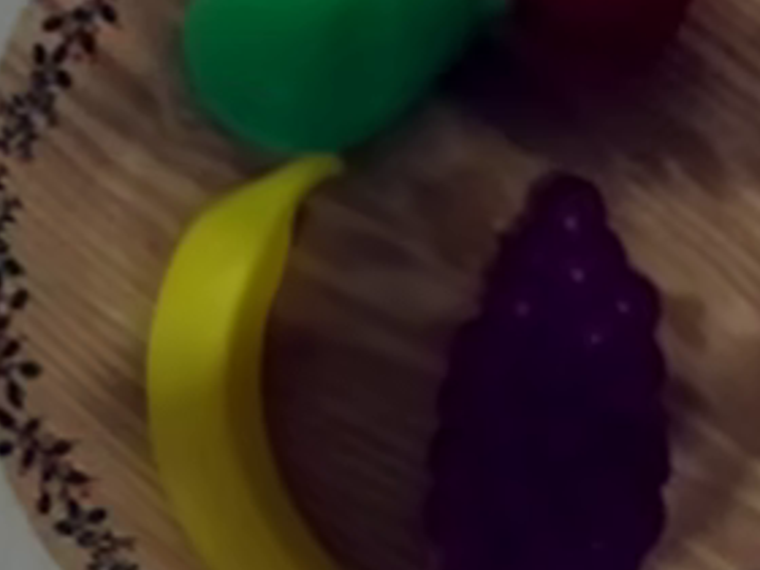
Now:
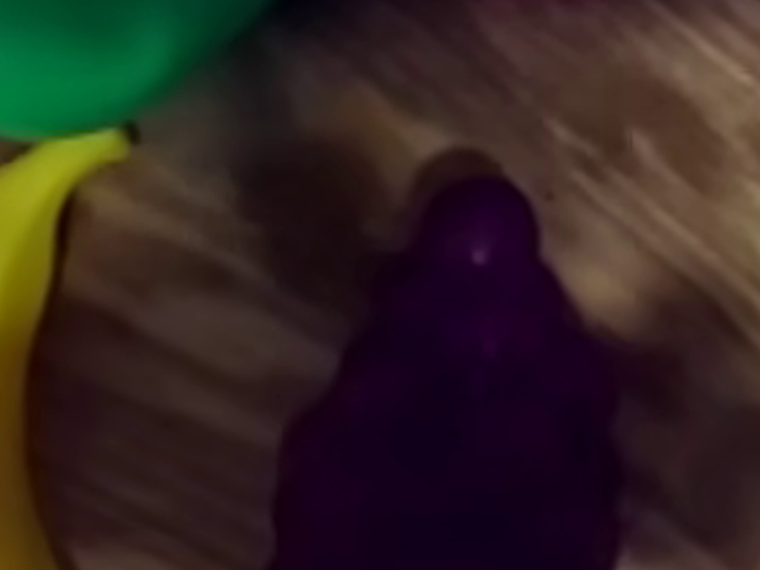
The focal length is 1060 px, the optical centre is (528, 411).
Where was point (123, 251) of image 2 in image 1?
[334, 240]
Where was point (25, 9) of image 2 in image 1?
[307, 70]
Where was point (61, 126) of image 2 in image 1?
[309, 143]
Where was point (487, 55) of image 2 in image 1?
[573, 112]
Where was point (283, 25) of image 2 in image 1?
[442, 94]
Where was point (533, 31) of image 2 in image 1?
[601, 96]
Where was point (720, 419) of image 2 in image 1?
[732, 343]
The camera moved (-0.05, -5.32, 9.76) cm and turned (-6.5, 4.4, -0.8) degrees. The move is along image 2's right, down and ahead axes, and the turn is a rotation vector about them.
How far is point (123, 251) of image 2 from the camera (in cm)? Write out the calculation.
Same point in image 1: (334, 240)
Lens distortion: too large to triangulate
Estimated depth ~ 18.7 cm
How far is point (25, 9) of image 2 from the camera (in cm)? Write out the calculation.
Same point in image 1: (307, 70)
Lens distortion: too large to triangulate
Estimated depth ~ 12.3 cm
